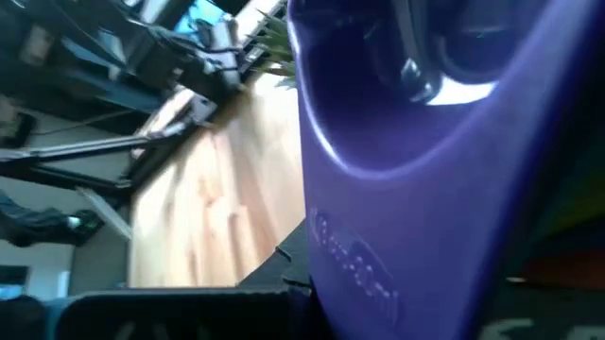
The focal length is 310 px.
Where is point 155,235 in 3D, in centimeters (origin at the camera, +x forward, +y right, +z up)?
(59.5, -29.8, -12.6)

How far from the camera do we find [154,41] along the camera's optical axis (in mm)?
446

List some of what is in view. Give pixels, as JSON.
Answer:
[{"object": "purple cup", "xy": [425, 179]}]

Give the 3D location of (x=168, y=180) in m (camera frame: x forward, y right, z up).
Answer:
(0.626, -0.286, -0.020)

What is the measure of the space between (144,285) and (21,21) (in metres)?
0.510

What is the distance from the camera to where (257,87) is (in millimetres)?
518

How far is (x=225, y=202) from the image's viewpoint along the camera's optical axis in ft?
1.583

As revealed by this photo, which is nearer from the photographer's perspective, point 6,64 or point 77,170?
point 6,64

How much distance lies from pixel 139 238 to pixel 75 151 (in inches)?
8.15

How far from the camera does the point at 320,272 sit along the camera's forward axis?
6.7cm

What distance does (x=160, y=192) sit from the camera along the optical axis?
0.636 metres

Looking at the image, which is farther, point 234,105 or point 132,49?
point 234,105

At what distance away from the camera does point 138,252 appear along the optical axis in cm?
61.9

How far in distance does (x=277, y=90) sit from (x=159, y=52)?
18.3 cm

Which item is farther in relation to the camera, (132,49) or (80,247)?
(80,247)

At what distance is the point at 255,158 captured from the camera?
468 mm

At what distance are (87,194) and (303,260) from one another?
2.466 ft

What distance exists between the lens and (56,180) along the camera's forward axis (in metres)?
0.612
